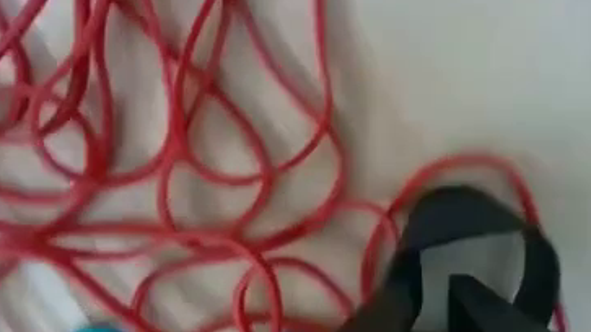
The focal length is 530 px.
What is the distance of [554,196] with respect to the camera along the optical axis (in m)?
0.114

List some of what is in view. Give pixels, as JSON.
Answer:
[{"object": "red bands", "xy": [106, 140]}]

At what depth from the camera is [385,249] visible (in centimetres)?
12.0

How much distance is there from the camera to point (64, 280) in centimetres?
13.2

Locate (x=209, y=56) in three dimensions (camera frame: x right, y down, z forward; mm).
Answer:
(-17, -23, 117)

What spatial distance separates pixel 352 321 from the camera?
0.080 metres

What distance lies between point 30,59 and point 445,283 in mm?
102

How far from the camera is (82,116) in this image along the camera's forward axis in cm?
12.3

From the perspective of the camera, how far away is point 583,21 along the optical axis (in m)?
0.106

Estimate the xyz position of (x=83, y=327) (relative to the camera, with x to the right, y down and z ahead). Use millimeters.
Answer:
(-50, 39, 134)

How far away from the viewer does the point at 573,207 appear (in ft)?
0.373

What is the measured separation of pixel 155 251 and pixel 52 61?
0.045m

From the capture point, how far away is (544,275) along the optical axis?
0.373 feet

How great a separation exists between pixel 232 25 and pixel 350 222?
0.161 feet

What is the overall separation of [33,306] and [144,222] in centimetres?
3.6
